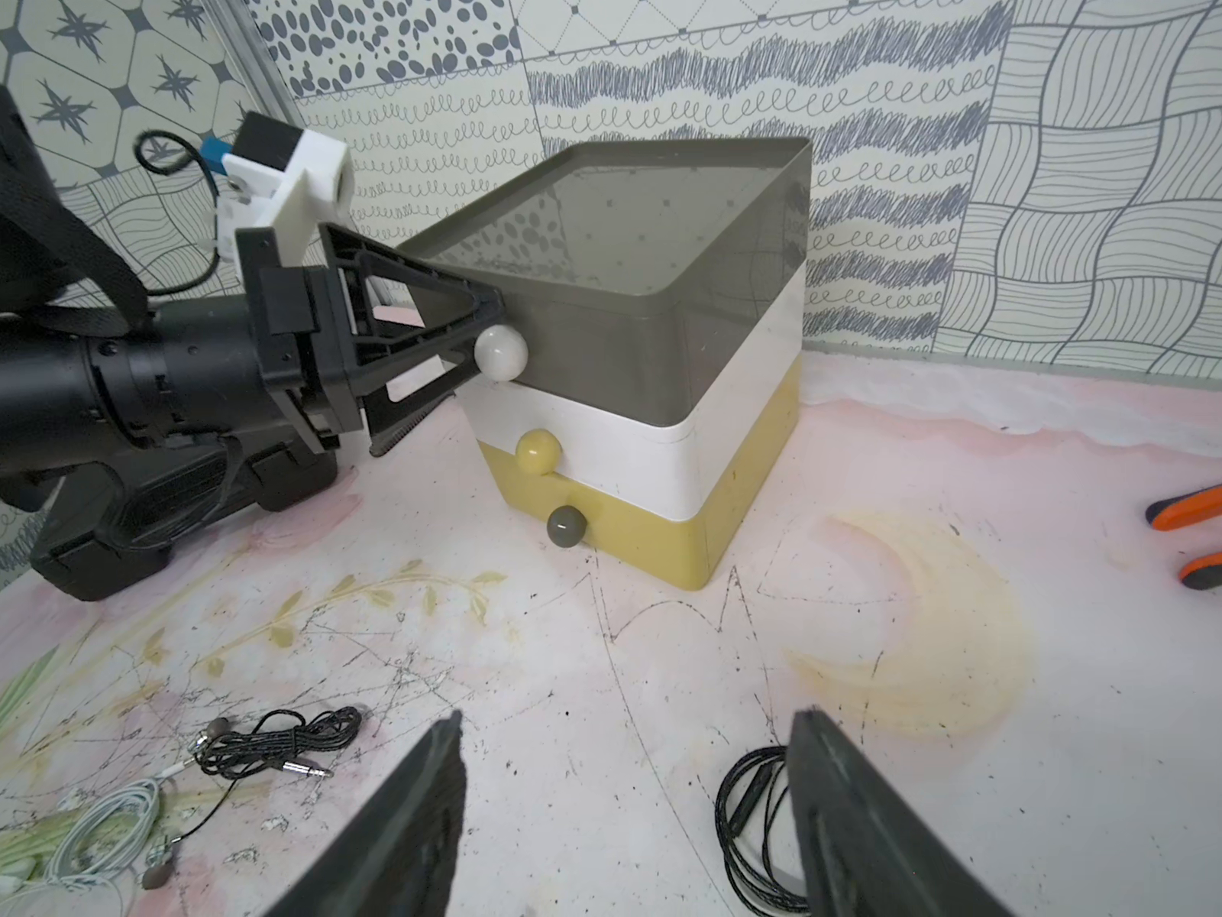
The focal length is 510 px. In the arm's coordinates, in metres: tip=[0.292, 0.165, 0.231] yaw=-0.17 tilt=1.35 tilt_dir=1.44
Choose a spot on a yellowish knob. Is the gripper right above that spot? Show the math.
Yellowish knob: pixel (538, 450)
Spot straight below the gripper: below the image
Error right in the image ≈ -0.073 m
Error up in the image ≈ 0.212 m
Image right, in the arm's axes = (cos(yaw), sin(yaw)) = (cos(-0.17), sin(-0.17)) = (0.986, -0.169)
Image up, in the arm's axes = (-sin(yaw), cos(yaw)) = (0.169, 0.986)
Move = error right * image right + error up * image up = -0.073 * (0.986, -0.169) + 0.212 * (0.169, 0.986) = (-0.036, 0.221) m
New position = tip + move = (0.292, 0.165) + (-0.036, 0.221) = (0.256, 0.386) m
Length of the move = sqrt((-0.036)^2 + 0.221^2) = 0.224 m
Lined up (within 0.02 m)? 0.224 >= 0.02, so no
